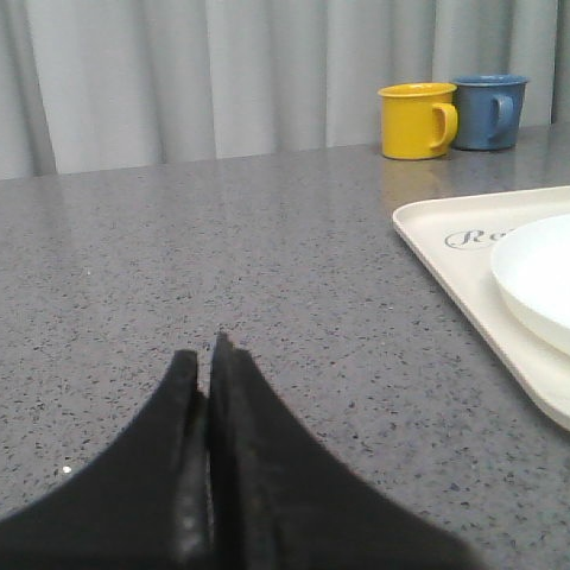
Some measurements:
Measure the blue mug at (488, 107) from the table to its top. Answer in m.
About 0.07 m
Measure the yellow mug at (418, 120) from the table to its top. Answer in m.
About 0.07 m
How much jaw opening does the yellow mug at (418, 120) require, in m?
About 0.08 m
